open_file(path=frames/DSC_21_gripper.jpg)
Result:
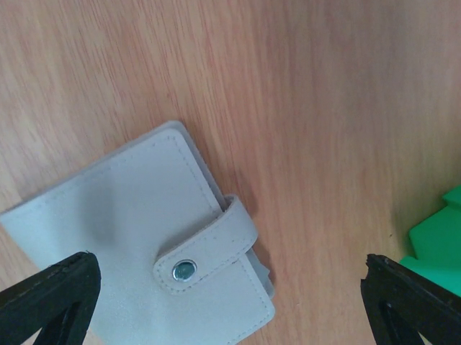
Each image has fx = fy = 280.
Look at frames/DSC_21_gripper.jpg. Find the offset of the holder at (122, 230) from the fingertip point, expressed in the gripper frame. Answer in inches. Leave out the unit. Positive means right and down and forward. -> (-1.7, -0.1, 0.7)
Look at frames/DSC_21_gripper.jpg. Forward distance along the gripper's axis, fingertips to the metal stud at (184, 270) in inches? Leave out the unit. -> 0.6
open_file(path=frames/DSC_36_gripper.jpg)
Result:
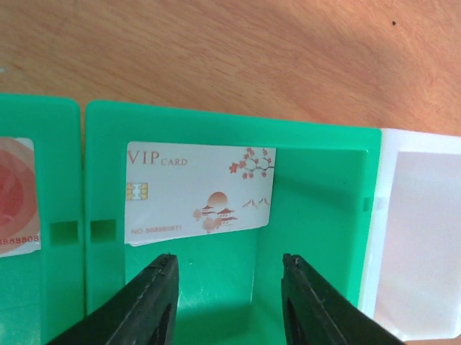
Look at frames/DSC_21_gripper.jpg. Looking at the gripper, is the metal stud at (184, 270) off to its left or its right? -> left
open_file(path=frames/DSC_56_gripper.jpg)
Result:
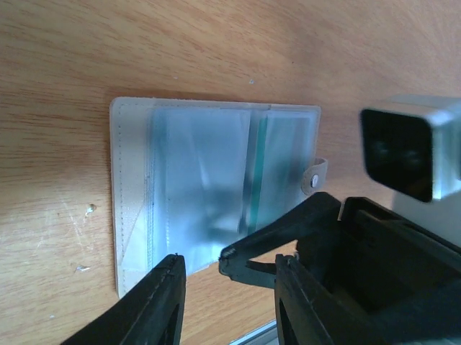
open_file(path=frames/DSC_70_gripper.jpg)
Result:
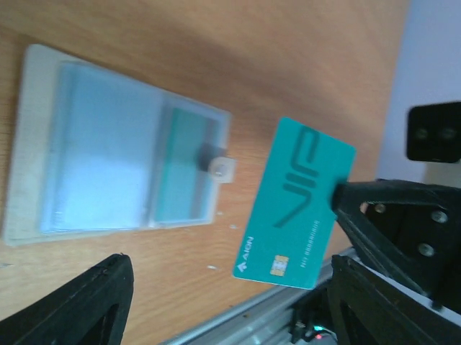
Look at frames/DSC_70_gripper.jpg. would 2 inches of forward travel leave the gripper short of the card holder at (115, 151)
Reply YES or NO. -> YES
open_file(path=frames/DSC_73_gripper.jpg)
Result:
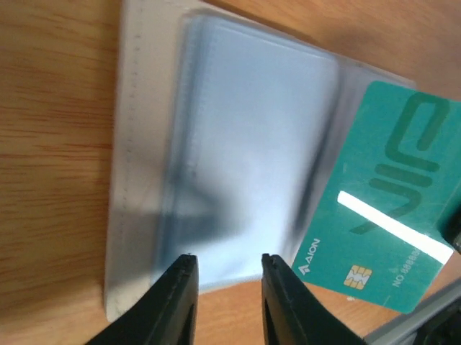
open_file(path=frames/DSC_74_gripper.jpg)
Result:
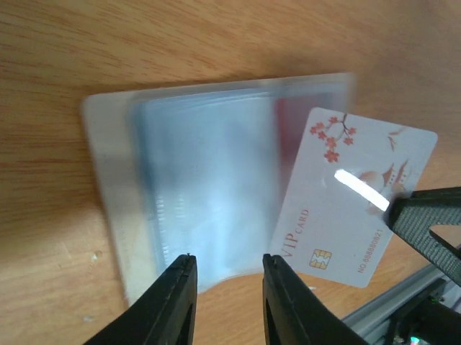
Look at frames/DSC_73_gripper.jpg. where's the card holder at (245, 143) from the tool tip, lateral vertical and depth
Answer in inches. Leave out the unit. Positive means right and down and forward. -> (0.2, -1.5, 0.8)
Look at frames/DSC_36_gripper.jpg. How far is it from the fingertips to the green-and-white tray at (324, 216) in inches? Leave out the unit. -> 2.8
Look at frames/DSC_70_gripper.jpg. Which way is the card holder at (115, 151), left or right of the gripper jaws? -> left
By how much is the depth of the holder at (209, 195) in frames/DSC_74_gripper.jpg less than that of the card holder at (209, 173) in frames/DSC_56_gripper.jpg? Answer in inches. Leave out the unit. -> 1.2
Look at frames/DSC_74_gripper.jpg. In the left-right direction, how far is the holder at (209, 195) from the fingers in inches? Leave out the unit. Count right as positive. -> -0.4
